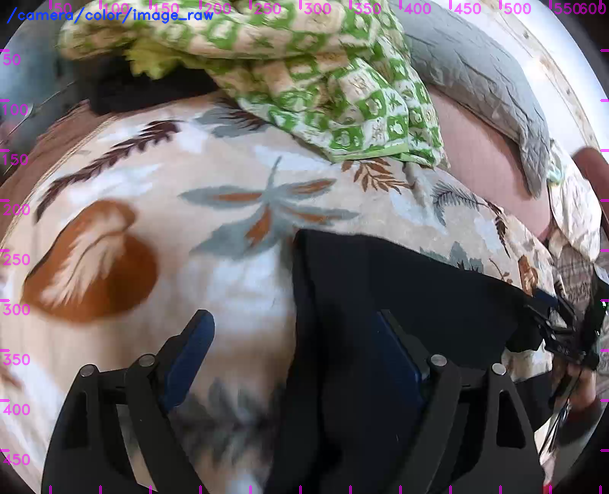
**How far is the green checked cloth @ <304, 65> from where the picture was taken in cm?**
Approximately 21.9 cm.

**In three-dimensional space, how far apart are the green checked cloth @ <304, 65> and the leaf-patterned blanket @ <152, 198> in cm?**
Approximately 22.9 cm.

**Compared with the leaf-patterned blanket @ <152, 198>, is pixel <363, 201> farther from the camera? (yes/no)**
Yes.

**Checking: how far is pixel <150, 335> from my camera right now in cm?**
Approximately 12.6 cm.

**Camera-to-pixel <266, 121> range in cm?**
Approximately 28.0 cm.

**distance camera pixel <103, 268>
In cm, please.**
Approximately 12.7 cm.

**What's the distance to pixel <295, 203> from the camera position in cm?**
Approximately 22.1 cm.

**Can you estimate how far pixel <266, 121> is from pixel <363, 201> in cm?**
Approximately 16.7 cm.

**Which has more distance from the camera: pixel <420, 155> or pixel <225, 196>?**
Pixel <420, 155>.

